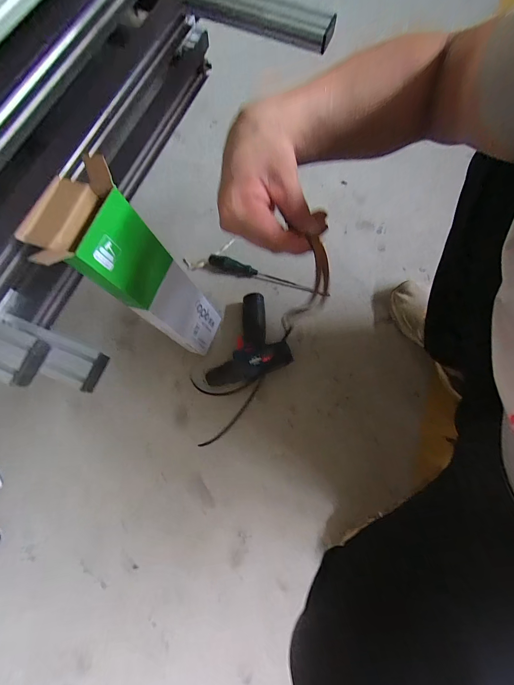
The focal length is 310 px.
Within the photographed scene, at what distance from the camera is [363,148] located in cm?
36.5

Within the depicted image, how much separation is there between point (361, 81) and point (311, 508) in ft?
2.127

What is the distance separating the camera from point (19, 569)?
573mm

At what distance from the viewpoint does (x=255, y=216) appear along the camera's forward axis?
269 mm

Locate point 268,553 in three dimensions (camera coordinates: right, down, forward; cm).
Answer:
(2.1, 39.4, 57.8)

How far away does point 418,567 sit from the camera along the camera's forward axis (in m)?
0.295

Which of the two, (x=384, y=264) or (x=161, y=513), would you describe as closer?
(x=161, y=513)

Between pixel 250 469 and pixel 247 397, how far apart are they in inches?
5.50

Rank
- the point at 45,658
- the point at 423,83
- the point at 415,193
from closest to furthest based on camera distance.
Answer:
the point at 423,83
the point at 45,658
the point at 415,193

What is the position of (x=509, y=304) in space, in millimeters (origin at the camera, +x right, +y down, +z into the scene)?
(204, -30, 251)

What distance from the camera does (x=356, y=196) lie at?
2.553 ft

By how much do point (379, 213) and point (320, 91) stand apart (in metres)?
0.550

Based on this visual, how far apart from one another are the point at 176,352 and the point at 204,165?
0.499 m

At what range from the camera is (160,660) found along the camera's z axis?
0.539 metres

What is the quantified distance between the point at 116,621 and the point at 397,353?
0.751m

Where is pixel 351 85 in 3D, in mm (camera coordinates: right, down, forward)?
(94, -256, 309)

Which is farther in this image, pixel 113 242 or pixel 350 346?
pixel 350 346

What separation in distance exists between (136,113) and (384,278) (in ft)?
1.929

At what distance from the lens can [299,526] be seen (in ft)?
1.927

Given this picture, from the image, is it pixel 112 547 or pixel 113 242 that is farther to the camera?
pixel 112 547

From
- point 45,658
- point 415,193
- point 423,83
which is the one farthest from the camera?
point 415,193

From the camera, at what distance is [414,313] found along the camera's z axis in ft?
2.244

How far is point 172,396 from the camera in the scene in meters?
0.652
